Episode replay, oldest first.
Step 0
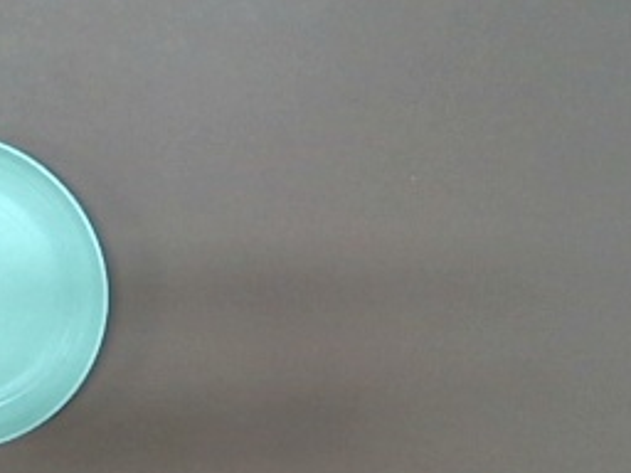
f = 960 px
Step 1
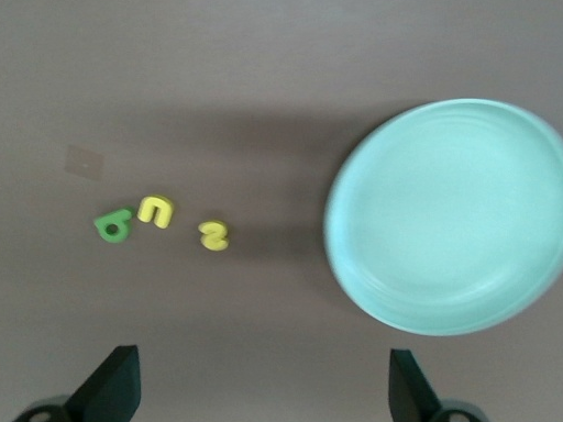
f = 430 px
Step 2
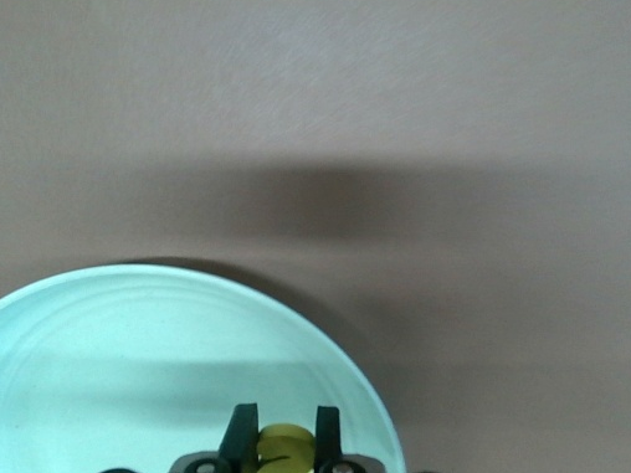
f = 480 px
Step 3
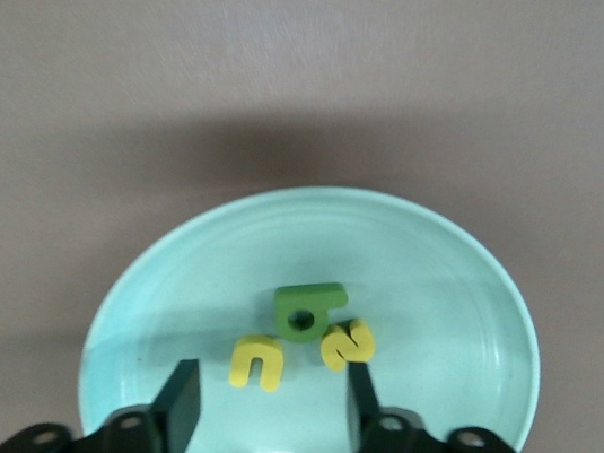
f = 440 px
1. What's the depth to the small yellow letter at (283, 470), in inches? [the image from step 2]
5.4 inches
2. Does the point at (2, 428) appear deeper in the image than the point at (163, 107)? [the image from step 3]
Yes
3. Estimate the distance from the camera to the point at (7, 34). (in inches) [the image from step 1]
12.4 inches
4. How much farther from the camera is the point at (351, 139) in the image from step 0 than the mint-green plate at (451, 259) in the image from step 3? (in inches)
16.5 inches
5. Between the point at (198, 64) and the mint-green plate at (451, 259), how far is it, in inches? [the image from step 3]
5.2 inches
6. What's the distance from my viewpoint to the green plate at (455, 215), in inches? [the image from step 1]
13.7 inches
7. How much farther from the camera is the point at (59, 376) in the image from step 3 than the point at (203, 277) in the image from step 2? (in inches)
1.3 inches
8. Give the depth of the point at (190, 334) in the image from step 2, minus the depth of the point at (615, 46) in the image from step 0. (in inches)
-17.1 inches
